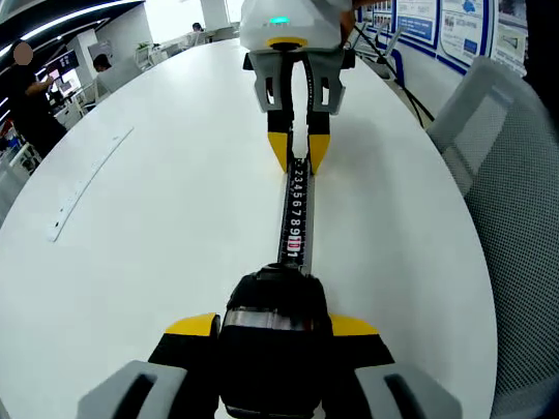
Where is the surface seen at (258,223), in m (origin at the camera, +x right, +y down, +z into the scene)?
(-0.019, 0.013, 0.195)

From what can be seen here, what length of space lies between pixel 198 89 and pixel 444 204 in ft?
1.848

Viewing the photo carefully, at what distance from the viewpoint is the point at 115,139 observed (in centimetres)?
36.1

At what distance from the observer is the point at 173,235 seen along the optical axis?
0.193 metres

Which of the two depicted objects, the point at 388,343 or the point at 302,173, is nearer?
the point at 388,343

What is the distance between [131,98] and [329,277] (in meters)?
0.821

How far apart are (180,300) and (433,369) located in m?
0.209

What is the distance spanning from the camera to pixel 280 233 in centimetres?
18.7

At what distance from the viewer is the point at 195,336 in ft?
0.245

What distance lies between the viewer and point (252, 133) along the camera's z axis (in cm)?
29.2

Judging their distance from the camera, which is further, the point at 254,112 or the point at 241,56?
the point at 241,56

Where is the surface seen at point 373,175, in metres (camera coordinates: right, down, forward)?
(0.104, -0.039, 0.226)

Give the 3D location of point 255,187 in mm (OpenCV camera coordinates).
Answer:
(-25, -23, 224)

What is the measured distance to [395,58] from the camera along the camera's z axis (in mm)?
2121

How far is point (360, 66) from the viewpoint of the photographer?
0.531 meters

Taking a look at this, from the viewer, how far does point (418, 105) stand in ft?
6.688

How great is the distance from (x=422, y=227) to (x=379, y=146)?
5.11 inches

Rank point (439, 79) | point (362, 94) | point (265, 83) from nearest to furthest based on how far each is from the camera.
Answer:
point (265, 83) < point (362, 94) < point (439, 79)

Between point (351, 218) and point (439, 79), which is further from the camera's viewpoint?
point (439, 79)

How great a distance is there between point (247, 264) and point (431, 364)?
0.172 meters

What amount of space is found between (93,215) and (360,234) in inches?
13.13

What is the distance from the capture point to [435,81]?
1.577m

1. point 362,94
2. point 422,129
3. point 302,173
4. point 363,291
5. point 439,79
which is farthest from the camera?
point 439,79
